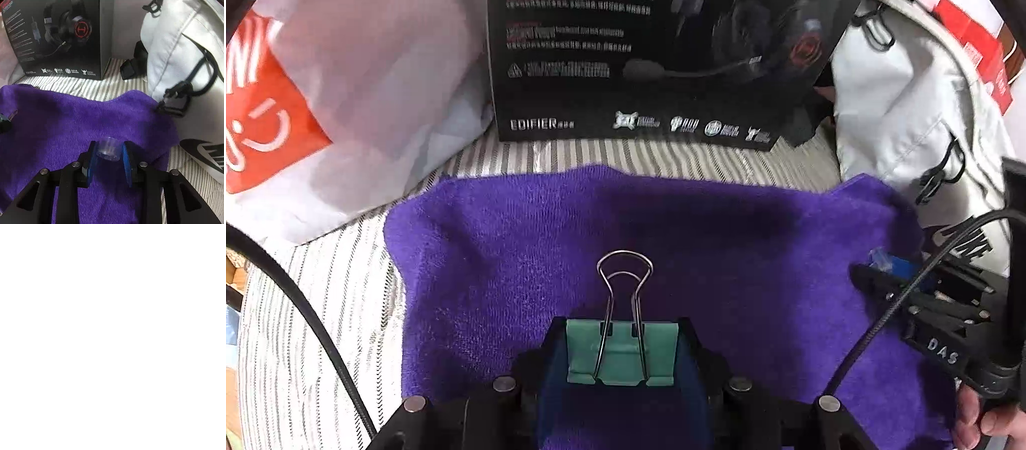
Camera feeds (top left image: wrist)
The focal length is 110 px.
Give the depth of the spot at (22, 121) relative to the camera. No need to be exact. ~133 millimetres
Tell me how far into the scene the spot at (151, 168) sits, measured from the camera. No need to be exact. ~69 millimetres
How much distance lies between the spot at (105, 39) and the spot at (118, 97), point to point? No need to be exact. ~103 millimetres
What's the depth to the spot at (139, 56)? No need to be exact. ~185 millimetres
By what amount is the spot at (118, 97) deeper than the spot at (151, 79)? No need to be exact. ~23 millimetres
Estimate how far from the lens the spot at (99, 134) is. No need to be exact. ~127 millimetres
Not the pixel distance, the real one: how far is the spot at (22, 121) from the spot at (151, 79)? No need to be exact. ~206 millimetres
